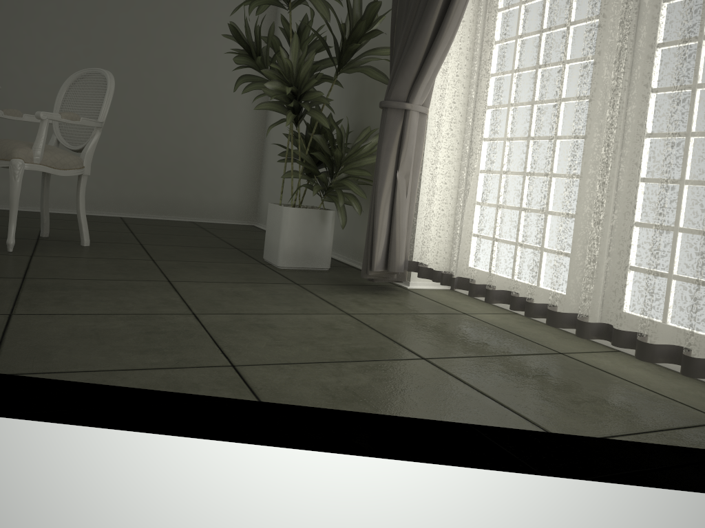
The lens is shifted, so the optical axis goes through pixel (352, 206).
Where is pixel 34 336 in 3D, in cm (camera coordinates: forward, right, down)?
(176, -92, 38)

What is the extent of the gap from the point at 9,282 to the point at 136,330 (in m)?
0.84

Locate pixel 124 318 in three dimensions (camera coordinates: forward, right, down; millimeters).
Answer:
(2051, -770, 379)

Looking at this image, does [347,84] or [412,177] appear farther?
[347,84]

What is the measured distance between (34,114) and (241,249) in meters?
2.40

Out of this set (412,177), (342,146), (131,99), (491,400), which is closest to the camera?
(491,400)

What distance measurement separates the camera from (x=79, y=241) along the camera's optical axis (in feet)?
12.1

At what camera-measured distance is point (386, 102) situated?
2.93 meters

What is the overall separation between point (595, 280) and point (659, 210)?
33 cm

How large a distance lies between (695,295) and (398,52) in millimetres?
1718

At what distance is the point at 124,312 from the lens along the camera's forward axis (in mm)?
2132

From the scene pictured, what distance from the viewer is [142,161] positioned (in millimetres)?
5484

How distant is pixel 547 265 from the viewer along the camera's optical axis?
2.28 meters

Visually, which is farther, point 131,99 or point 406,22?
point 131,99

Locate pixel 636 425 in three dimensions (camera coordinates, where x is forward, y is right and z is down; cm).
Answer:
(154, 72, 56)

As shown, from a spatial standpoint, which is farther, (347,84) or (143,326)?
(347,84)

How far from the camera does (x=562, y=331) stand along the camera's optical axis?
2.57 metres

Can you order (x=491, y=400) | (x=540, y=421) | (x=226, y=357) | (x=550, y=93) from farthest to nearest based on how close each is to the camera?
(x=550, y=93)
(x=226, y=357)
(x=491, y=400)
(x=540, y=421)

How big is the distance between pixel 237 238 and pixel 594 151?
312cm

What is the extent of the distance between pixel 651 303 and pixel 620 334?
200 mm

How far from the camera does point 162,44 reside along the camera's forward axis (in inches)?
216

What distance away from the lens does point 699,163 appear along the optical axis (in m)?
1.78

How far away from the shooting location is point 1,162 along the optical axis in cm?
309
